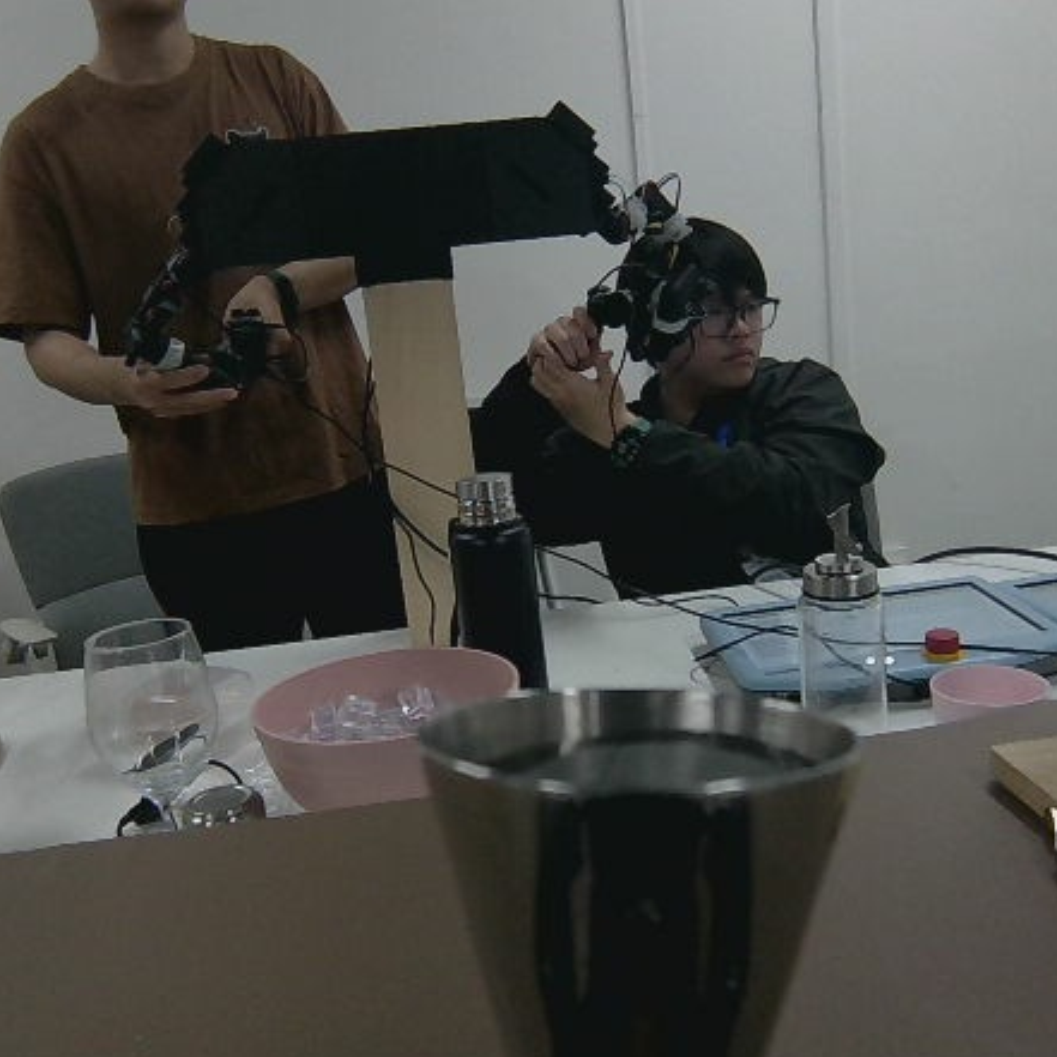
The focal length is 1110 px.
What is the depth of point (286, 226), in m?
1.144
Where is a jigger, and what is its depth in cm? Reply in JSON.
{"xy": [638, 835], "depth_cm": 15.6}
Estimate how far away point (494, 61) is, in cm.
249.0
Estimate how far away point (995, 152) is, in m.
2.613
